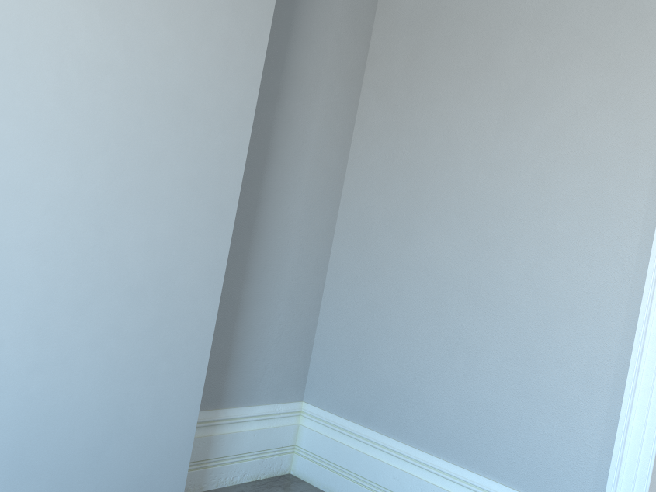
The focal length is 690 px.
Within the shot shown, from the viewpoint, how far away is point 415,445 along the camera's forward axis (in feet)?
10.1

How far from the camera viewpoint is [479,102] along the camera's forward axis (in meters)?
3.05

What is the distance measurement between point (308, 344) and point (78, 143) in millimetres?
1731

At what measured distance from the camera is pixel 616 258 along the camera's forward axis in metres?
2.59

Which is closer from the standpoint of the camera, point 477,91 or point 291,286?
point 477,91

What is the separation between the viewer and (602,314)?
2.60 metres

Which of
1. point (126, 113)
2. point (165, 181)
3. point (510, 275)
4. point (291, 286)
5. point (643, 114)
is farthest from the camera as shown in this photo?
point (291, 286)

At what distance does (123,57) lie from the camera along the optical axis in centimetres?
219

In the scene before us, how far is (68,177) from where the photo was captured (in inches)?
83.3

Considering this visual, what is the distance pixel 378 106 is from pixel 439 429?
5.14ft

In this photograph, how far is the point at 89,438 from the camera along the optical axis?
2.31m

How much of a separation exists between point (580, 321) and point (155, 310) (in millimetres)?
1598

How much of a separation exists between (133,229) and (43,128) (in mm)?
447

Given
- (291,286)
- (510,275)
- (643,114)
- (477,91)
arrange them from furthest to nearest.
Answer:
(291,286)
(477,91)
(510,275)
(643,114)

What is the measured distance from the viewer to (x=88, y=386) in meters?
2.28

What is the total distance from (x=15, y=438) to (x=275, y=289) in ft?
4.58

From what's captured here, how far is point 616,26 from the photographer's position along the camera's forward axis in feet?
8.81

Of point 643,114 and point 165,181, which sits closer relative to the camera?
point 165,181

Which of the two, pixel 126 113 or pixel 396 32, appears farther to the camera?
pixel 396 32

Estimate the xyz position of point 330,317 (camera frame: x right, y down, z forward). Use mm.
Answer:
(12, 357, 3472)

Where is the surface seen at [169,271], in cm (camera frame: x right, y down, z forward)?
(-56, 9, 245)

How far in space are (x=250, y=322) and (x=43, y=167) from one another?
135cm

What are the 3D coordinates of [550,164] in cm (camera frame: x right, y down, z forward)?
(91, -33, 280)
